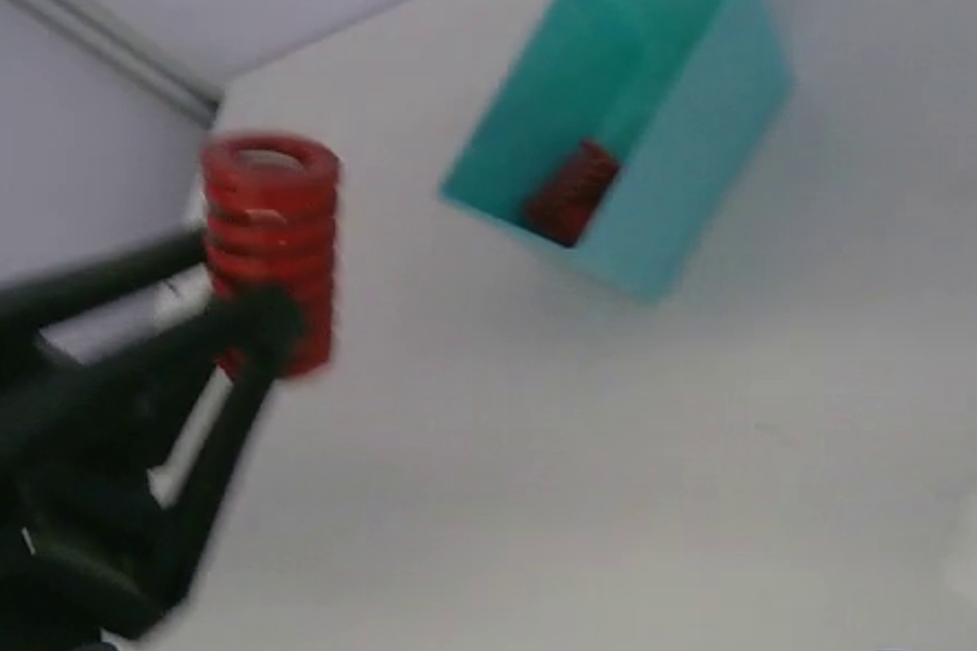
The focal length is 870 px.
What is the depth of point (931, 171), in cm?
35.5
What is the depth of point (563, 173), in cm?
44.8
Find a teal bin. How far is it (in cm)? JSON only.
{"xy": [656, 62], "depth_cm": 45.4}
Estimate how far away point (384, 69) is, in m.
0.648
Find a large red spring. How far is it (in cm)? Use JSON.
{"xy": [274, 184], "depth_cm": 17.2}
